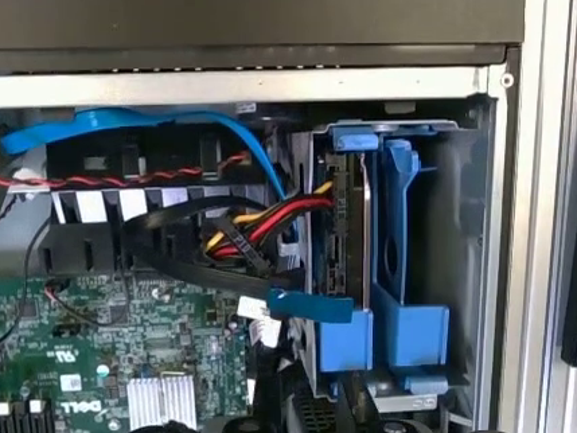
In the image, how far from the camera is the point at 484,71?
19.3 centimetres

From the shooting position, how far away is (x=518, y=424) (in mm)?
411

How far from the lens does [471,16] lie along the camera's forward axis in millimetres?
189

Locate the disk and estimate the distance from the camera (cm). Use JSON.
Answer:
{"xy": [350, 217], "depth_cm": 21.2}

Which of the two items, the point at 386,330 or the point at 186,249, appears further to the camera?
the point at 186,249

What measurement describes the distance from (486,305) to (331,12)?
4.90 inches

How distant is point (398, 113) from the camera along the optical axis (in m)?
0.212

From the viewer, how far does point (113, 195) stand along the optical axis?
0.825 ft

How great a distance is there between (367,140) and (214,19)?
69mm

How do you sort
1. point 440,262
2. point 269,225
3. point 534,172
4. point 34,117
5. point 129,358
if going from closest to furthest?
point 269,225
point 34,117
point 440,262
point 129,358
point 534,172

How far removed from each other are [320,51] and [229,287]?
3.40 inches

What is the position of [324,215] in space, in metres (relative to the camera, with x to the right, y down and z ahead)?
(0.014, 0.000, 0.211)

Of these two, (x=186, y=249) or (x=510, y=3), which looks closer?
(x=510, y=3)

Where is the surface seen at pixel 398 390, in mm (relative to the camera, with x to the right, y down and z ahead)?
(48, 76, 228)

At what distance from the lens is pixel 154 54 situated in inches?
7.06

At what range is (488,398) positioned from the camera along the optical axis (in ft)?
0.706

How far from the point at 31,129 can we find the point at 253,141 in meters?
0.092

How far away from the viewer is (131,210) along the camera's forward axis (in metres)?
0.257

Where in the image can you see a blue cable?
(96, 121)
